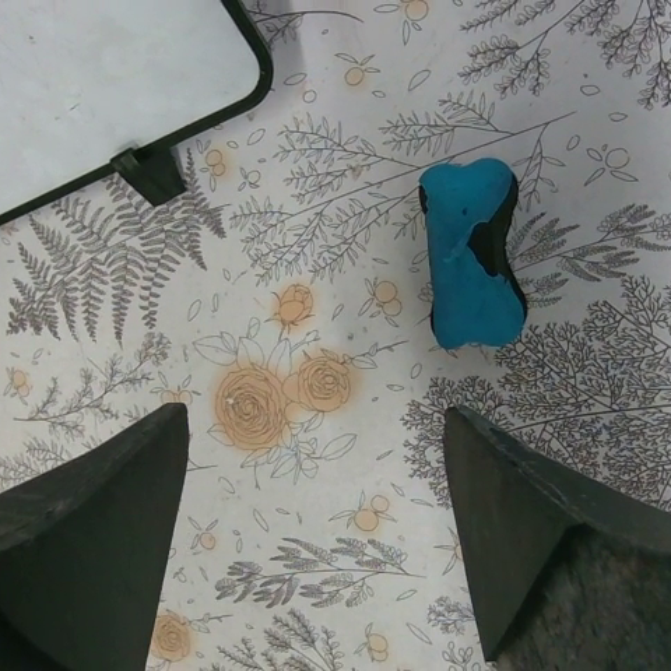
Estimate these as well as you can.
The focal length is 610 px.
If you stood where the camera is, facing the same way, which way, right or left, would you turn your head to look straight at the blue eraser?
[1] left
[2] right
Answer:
[2]
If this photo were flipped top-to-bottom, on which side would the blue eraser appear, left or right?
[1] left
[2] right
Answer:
[2]
